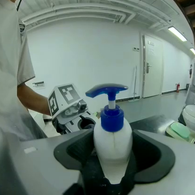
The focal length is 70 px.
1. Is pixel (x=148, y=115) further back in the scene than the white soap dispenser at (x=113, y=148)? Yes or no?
yes
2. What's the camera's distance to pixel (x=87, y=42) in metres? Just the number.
1.40
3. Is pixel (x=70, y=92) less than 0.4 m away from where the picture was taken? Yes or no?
yes
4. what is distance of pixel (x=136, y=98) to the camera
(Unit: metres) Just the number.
1.90
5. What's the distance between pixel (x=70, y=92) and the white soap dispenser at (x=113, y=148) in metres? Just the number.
0.17
